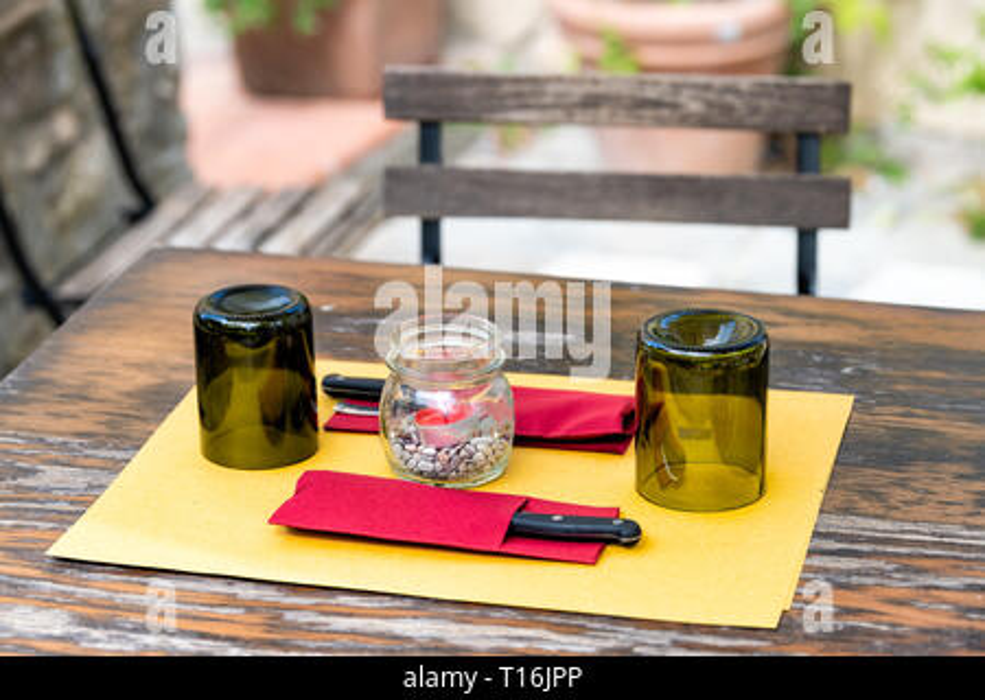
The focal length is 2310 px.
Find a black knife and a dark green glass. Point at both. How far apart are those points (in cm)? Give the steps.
Black knife: at (576, 528), depth ~ 125.0 cm
Dark green glass: at (701, 410), depth ~ 127.2 cm
Difference across the image ~ 9.4 cm
Depth difference = 127.2 - 125.0 = 2.2 cm
Straight-line distance = sqrt(difference across the image**2 + depth difference**2) = sqrt(9.4**2 + 2.2**2) = 9.7 cm
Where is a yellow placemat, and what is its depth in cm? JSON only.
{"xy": [620, 585], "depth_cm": 121.1}
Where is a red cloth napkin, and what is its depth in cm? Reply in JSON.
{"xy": [427, 515], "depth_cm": 127.3}
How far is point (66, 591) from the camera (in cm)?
122.1
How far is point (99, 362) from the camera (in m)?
1.495
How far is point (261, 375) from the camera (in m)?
1.327
